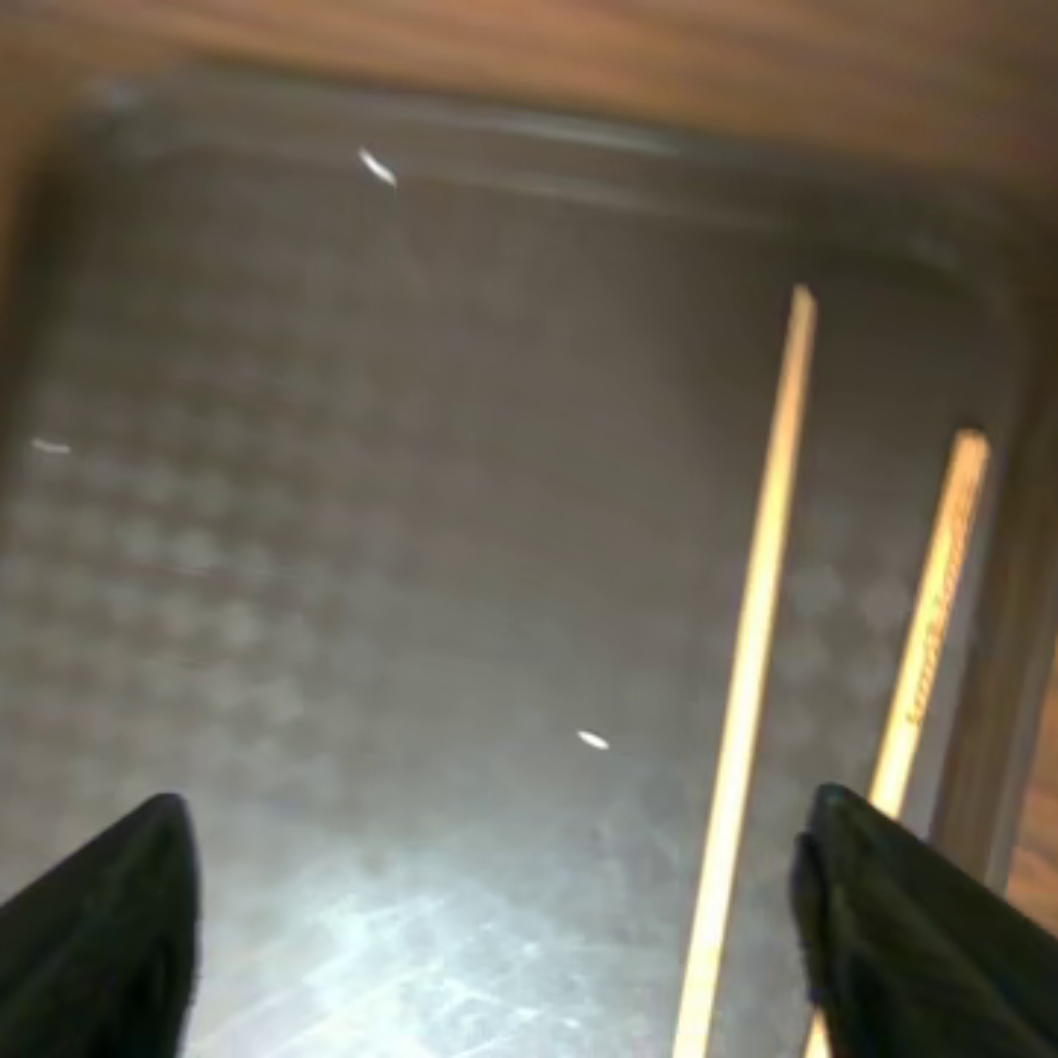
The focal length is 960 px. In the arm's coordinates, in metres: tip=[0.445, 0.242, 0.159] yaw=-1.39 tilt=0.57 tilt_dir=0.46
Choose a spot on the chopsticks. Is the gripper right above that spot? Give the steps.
Chopsticks: pixel (756, 621)
Where the gripper would land: (591, 726)
Error right in the image ≈ 0.043 m
Error up in the image ≈ 0.027 m
Image right, in the arm's axes = (cos(yaw), sin(yaw)) = (cos(-1.39), sin(-1.39)) = (0.180, -0.984)
Image up, in the arm's axes = (-sin(yaw), cos(yaw)) = (0.984, 0.180)
Move = error right × image right + error up × image up = 0.043 × (0.180, -0.984) + 0.027 × (0.984, 0.180) = (0.034, -0.037) m
Target = tip + move = (0.445, 0.242) + (0.034, -0.037) = (0.479, 0.205) m
Length of the move = √(0.034² + (-0.037)²) = 0.050 m
Lined up (within 0.02 m)? 0.050 ≥ 0.02, so no
